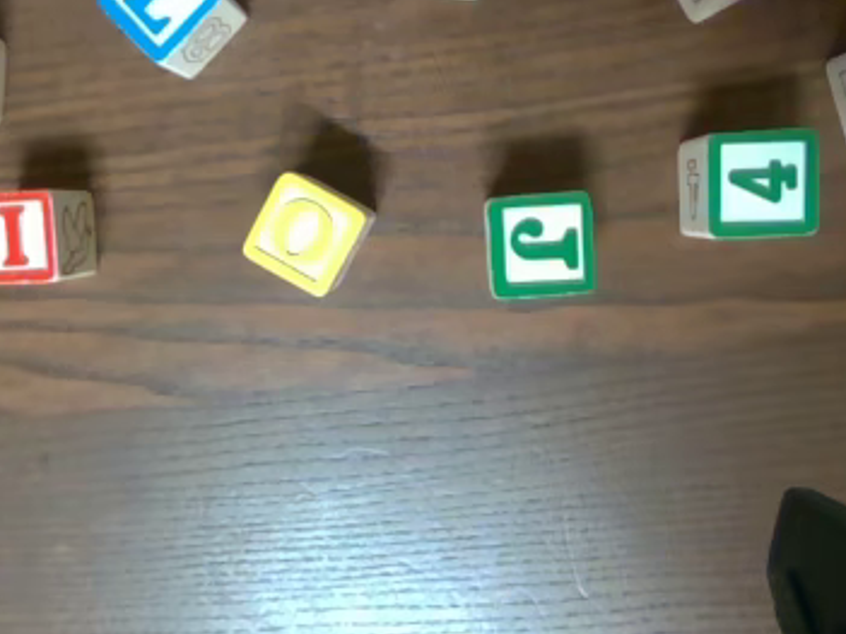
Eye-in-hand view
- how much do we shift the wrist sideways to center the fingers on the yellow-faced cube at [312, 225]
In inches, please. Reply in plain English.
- About 0.5 in left.
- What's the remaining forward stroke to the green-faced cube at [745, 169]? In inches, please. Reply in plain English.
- About 5.7 in along the axis.
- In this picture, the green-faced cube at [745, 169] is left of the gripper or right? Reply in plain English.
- Looks like right.
